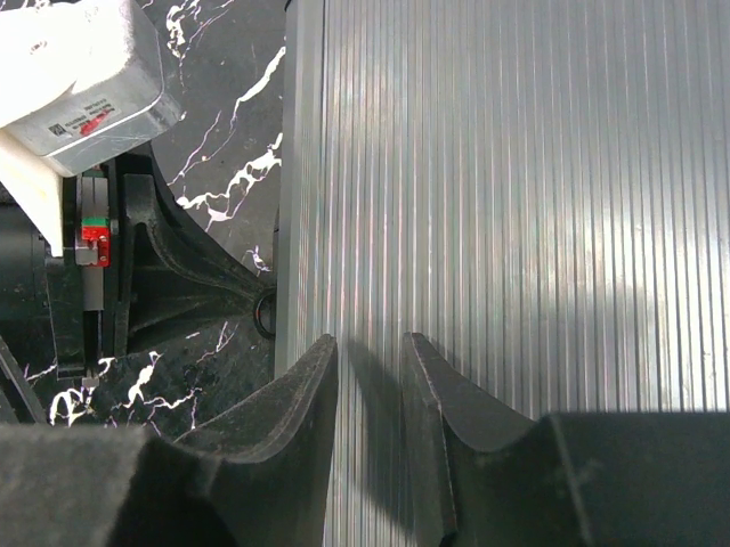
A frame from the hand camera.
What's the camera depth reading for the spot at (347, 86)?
The scene depth at the spot at (347, 86) is 17.4 cm.

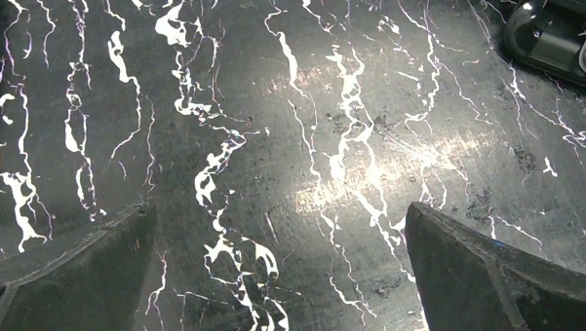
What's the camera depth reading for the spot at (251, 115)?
The scene depth at the spot at (251, 115) is 34.7 cm.

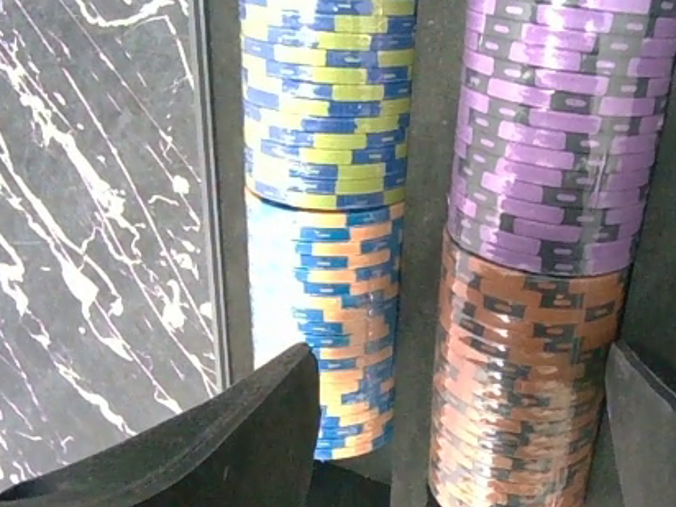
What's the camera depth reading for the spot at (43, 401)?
The scene depth at the spot at (43, 401) is 36.5 cm.

